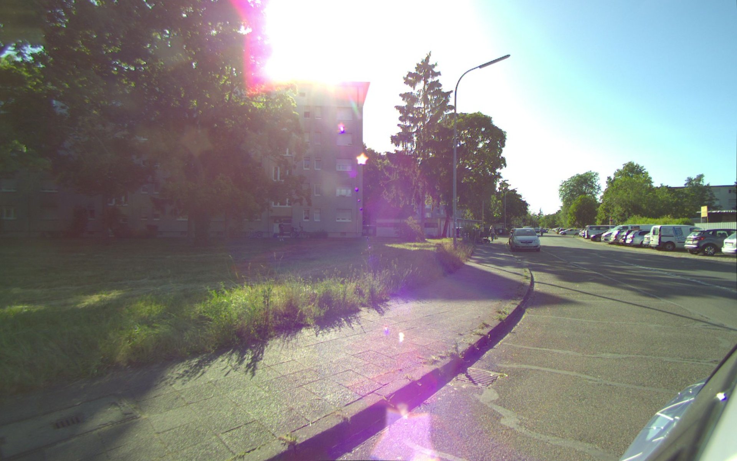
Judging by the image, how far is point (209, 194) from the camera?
54.4ft

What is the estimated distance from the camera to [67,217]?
3845 centimetres

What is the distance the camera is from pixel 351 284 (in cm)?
808

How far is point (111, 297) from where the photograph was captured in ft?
21.3

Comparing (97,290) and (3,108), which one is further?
(3,108)

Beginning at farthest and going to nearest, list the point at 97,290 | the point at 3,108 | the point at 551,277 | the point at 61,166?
the point at 61,166, the point at 3,108, the point at 551,277, the point at 97,290

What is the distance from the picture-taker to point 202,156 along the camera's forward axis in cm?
2794

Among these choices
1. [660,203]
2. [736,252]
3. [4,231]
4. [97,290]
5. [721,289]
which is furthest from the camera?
[660,203]

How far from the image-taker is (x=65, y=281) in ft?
27.3

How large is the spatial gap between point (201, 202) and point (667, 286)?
16590 mm

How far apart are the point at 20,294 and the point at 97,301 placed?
1697 millimetres

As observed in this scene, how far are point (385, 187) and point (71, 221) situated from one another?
1146 inches

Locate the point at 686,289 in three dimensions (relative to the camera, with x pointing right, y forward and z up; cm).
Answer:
(800, 943, -150)

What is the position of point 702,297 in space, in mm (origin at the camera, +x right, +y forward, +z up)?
(7372, 8295, -1496)

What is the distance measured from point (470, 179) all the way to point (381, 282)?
31.5 meters

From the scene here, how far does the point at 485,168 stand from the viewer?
39.0m

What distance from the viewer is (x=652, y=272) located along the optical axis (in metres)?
12.9

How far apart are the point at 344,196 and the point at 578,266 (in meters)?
28.5

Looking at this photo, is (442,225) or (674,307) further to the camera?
(442,225)

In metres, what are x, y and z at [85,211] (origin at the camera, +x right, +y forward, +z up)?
(-28.16, 38.62, 1.41)

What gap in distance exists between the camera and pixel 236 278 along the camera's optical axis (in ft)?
29.5

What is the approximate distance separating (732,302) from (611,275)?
4457mm

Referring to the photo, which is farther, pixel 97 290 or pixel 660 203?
pixel 660 203
